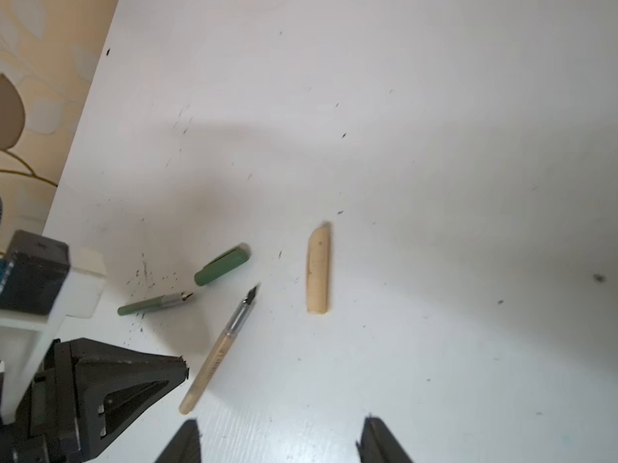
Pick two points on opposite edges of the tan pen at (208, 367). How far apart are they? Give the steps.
Real size ≈ 12.7 cm
Endpoints: (182, 413), (257, 287)
Size in pixels = √((257 - 182)² + (413 - 287)²) = 147 px
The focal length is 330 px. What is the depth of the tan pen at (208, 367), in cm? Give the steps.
Distance = focal length × real size / size in pixels = 330 × 12.7 / 147 = 28.5 cm
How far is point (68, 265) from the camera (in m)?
0.17
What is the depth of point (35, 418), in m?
0.18
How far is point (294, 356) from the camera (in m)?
0.24
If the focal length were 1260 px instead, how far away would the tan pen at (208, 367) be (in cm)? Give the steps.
Distance = focal length × real size / size in pixels = 1260 × 12.7 / 147 = 108.9 cm
